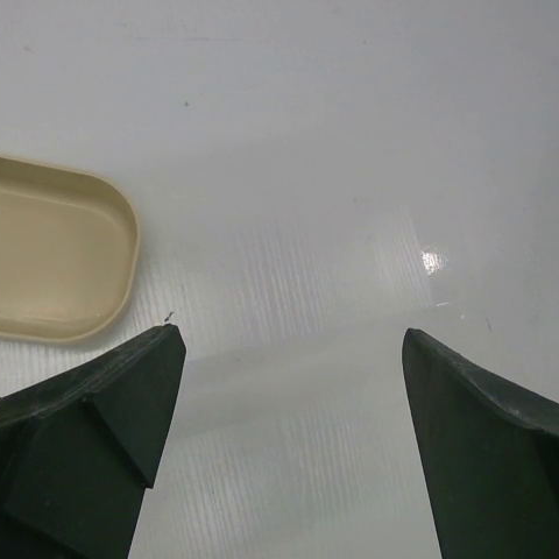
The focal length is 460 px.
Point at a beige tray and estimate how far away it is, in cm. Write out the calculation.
Pixel: (49, 261)
Opposite edges: (18, 336), (38, 165)
Size in pixels = sqrt((38 - 18)^2 + (336 - 165)^2) = 172 px
Physical size: about 10.6 cm
Distance from the camera = focal length * physical size / size in pixels = 460 * 10.6 / 172 = 28.3 cm
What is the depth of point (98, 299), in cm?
29.5
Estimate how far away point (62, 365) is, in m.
0.282
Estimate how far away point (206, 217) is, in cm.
32.6
